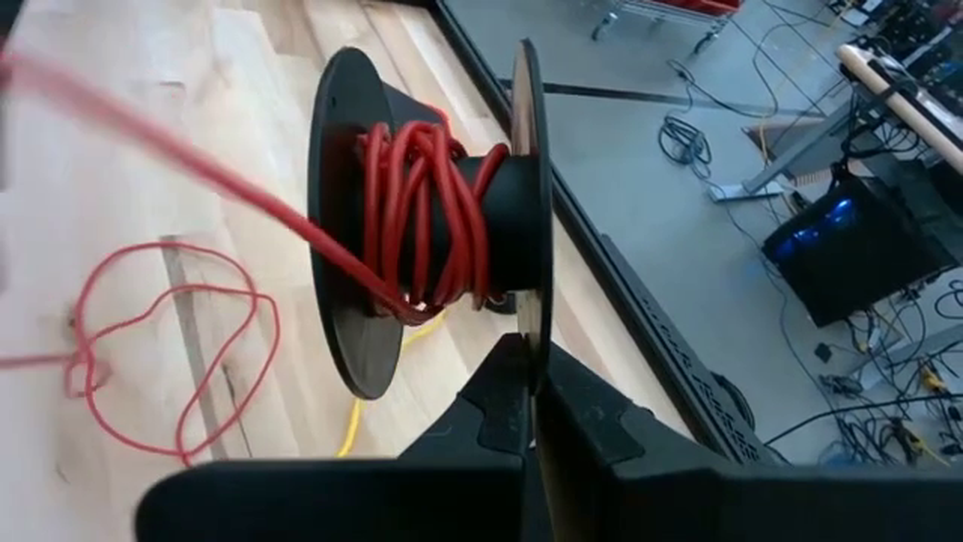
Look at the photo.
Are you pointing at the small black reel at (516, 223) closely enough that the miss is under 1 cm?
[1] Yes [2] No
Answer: [2]
